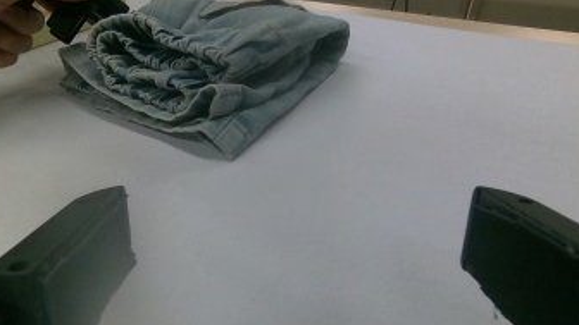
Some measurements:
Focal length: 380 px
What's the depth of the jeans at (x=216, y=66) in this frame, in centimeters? Roughly 24.0 cm.
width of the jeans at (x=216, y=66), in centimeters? 15.9 cm or so.
